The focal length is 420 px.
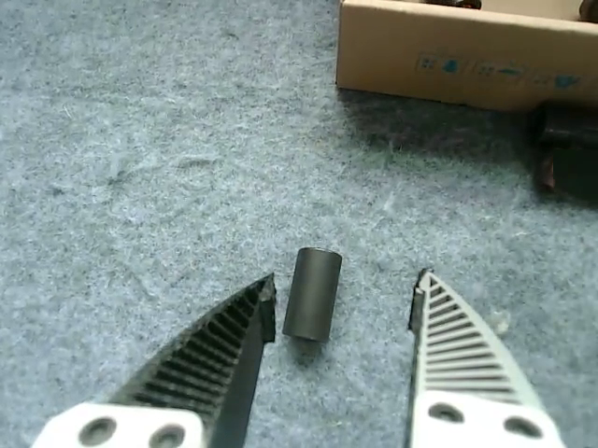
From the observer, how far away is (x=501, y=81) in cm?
17.3

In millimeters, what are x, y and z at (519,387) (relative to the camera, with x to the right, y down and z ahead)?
(43, 32, 83)

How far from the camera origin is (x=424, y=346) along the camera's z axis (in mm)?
96

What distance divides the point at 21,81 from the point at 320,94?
15.1cm

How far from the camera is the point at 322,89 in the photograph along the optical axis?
0.20m

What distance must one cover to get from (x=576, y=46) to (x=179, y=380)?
16.6 centimetres

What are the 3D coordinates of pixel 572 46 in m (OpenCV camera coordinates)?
(0.096, -0.063, 0.148)

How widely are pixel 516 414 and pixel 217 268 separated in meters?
0.13

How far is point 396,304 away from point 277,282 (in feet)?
0.16

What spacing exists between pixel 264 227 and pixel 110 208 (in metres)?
0.07

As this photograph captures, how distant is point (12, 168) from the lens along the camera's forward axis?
0.646 feet

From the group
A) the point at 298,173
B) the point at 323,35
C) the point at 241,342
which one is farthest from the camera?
the point at 323,35

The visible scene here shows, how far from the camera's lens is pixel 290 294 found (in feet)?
0.53

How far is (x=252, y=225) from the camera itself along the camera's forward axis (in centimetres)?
18.2

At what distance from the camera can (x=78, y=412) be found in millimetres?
75

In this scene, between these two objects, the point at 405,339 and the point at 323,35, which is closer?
the point at 405,339

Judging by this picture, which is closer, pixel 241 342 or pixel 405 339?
pixel 241 342

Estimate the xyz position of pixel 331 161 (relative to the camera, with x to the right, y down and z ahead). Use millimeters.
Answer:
(15, -28, 189)

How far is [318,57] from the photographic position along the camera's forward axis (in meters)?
0.21

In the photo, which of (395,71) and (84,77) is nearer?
(395,71)

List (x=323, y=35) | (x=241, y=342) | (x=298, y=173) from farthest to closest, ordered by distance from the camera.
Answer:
(x=323, y=35) → (x=298, y=173) → (x=241, y=342)

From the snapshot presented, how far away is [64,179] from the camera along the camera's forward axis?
7.62 inches

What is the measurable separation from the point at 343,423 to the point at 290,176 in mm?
102
